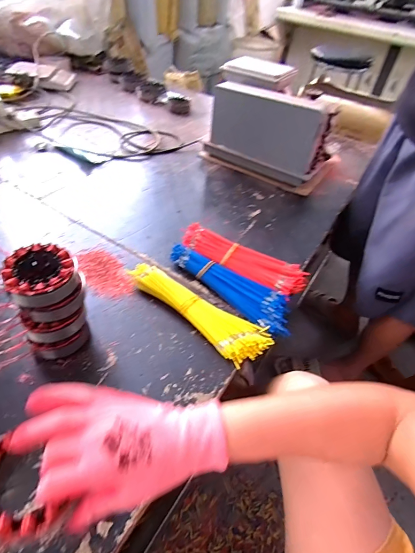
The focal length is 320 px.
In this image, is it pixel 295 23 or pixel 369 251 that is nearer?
pixel 369 251

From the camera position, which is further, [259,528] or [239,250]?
[259,528]

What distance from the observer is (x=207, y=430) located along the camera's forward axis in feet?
0.935

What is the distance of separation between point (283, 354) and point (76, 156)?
0.900 meters

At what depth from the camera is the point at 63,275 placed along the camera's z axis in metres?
0.406

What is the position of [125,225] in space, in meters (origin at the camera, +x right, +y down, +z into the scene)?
(-0.183, -0.113, 0.722)

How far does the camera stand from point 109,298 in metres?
0.570

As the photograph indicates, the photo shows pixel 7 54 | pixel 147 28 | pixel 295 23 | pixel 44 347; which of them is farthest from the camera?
pixel 295 23

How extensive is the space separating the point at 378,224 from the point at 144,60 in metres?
1.631

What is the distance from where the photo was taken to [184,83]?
1.395 metres

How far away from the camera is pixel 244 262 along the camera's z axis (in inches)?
24.47

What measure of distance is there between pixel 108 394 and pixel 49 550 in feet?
0.637

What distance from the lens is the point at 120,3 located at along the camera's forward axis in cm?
157.4

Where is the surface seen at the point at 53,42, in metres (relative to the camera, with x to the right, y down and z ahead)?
(-0.629, -0.958, 1.327)

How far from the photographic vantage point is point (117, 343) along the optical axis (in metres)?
0.514

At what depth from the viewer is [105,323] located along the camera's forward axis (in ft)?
1.763

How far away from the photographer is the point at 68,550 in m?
0.335

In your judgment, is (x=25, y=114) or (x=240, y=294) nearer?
(x=240, y=294)

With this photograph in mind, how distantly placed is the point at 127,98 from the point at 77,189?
660 mm

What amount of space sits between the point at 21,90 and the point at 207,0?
1.625m

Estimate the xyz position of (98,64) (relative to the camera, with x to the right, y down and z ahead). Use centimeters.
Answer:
(-45.5, -88.5, 135.5)

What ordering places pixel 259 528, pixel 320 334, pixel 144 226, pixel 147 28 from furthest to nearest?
pixel 147 28, pixel 320 334, pixel 259 528, pixel 144 226

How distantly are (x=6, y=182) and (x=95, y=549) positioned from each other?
2.535ft
